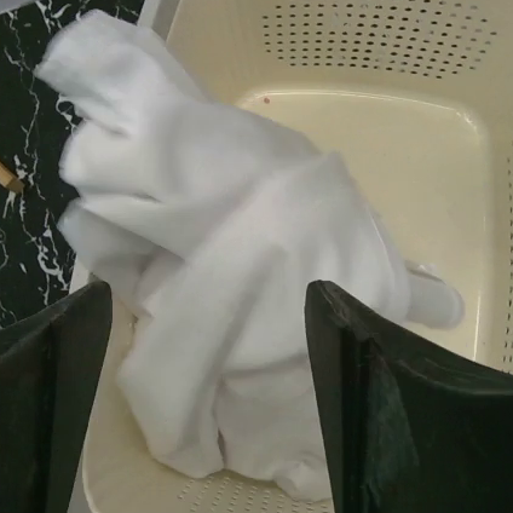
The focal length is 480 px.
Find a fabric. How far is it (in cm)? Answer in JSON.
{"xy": [211, 212], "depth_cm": 22.4}
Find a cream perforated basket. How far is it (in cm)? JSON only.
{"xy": [466, 97], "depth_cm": 39.9}
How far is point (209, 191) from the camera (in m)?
0.222
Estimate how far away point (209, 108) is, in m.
0.228
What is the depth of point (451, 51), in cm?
36.3
